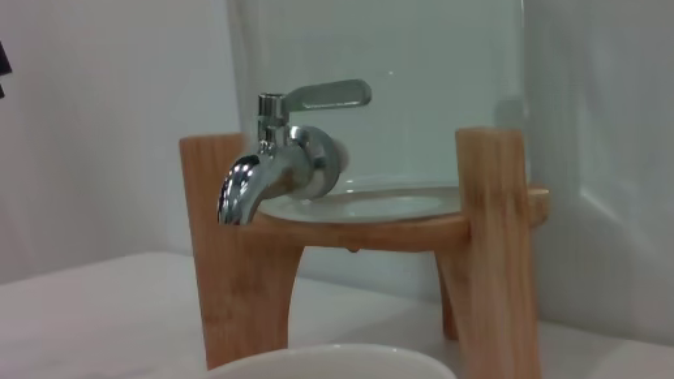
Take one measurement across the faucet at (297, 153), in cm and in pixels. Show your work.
Actual size ≈ 4.1 cm
Edge pixels: (258, 138), (339, 171)
Size in pixels = √((339 - 258)² + (171 - 138)²) = 87 px
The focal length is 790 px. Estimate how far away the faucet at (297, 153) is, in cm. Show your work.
Distance = focal length × actual size / size in pixels = 790 × 4.1 / 87 = 37.2 cm
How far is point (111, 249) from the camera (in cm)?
90.3
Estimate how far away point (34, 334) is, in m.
0.59
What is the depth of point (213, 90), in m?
0.73
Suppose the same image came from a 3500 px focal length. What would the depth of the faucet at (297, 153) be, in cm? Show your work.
Distance = focal length × actual size / size in pixels = 3500 × 4.1 / 87 = 164.9 cm
